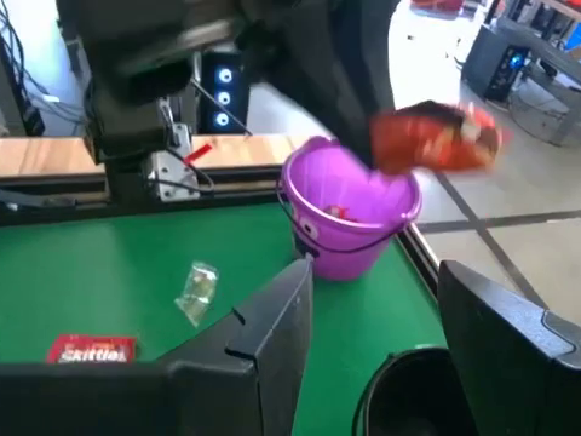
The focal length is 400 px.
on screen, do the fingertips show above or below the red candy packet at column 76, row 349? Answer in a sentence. The fingertips appear above the red candy packet at column 76, row 349 in the picture.
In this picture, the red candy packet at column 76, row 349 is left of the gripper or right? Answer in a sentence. To line up with the red candy packet at column 76, row 349, the gripper must shift left.
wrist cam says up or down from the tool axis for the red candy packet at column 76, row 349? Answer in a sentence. To line up on the red candy packet at column 76, row 349, the camera view shows the gripper should go down.
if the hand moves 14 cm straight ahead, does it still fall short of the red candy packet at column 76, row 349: Yes.
